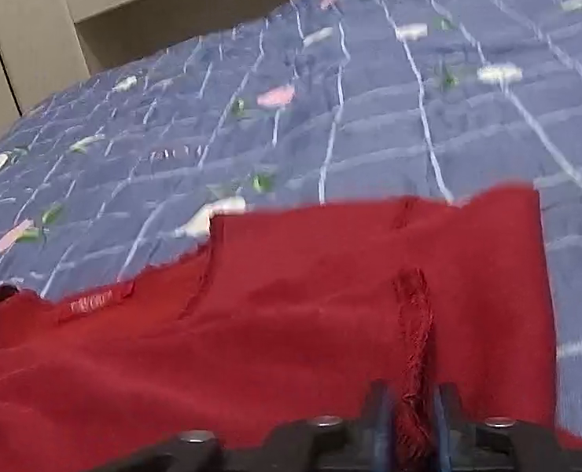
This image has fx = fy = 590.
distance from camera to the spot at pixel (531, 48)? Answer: Around 49.9cm.
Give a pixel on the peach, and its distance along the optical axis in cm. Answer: Not in view.
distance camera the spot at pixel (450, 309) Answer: Around 19.9cm.
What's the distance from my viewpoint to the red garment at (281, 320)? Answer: Around 21.7cm.
